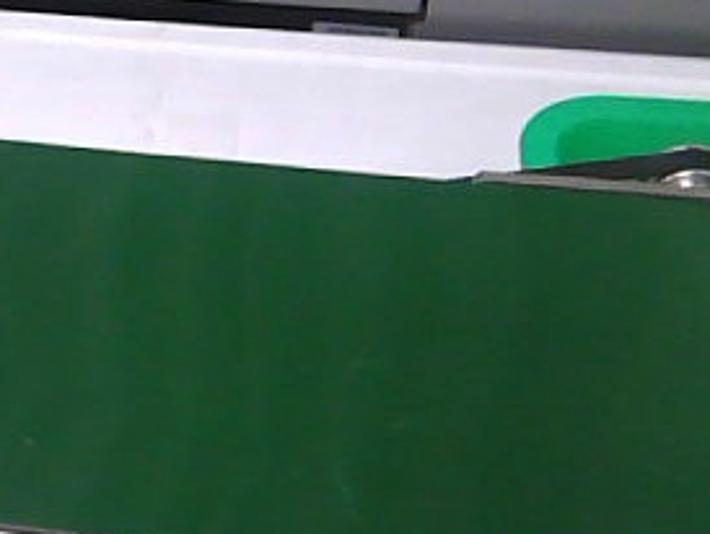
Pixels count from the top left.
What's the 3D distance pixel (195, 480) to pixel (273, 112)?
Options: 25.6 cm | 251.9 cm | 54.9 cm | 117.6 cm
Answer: 25.6 cm
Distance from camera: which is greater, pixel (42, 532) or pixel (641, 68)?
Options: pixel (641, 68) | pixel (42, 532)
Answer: pixel (641, 68)
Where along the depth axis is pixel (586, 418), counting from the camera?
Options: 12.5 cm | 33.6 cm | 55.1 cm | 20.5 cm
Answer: 33.6 cm
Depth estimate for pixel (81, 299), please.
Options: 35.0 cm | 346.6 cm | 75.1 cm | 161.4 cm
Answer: 35.0 cm
